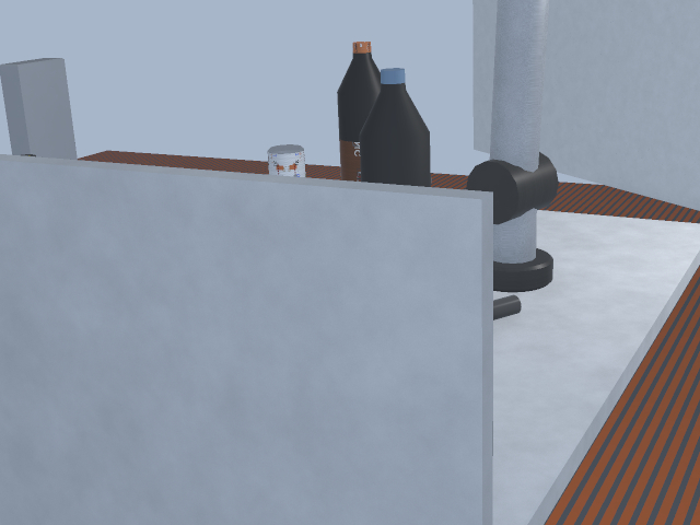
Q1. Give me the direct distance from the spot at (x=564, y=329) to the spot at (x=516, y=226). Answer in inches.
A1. 7.3

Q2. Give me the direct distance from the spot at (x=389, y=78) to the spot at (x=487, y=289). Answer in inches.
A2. 24.0

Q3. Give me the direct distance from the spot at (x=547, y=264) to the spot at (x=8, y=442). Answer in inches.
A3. 29.4

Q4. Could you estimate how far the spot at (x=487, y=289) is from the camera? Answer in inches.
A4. 23.9

